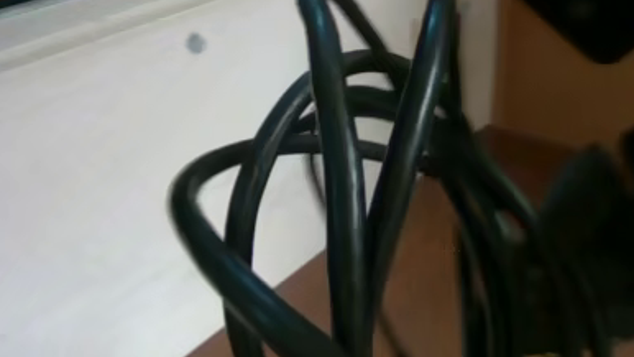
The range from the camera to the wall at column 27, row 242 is 45.7 centimetres.
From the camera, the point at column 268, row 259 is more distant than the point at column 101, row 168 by 19.0 centimetres.
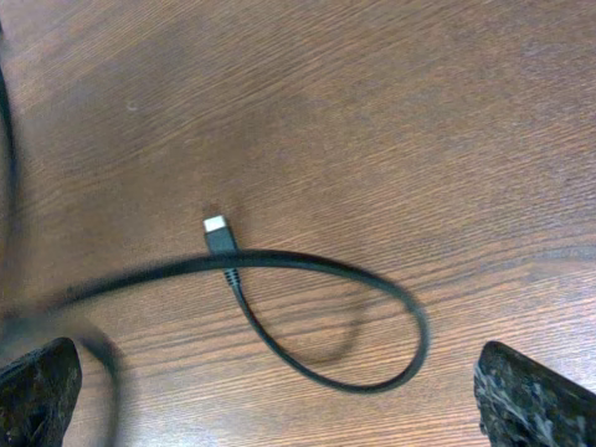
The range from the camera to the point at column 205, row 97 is 31.6 centimetres.
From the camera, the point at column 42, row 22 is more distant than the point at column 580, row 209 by 13.8 centimetres.
